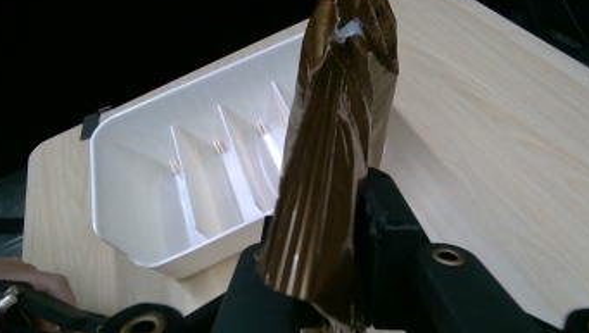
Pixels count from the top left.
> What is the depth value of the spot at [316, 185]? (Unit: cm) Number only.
6.7
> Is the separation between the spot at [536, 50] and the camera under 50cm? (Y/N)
Y
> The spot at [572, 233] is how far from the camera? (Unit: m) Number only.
0.284
